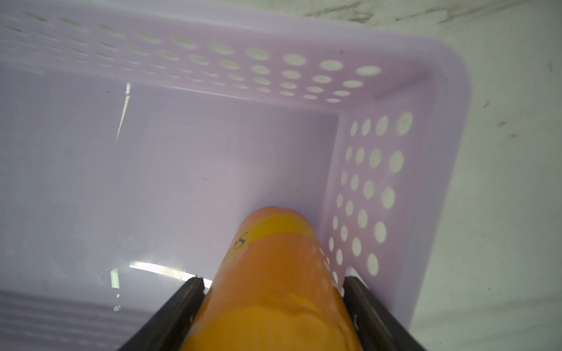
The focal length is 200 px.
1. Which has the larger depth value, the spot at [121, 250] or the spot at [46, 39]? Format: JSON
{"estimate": "spot at [121, 250]"}
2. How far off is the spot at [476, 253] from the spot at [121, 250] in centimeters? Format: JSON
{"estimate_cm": 28.7}
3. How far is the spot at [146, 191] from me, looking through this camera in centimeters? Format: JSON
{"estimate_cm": 15.3}
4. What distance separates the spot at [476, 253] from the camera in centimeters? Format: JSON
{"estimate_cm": 15.8}
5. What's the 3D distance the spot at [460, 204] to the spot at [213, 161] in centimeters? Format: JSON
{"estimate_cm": 19.2}
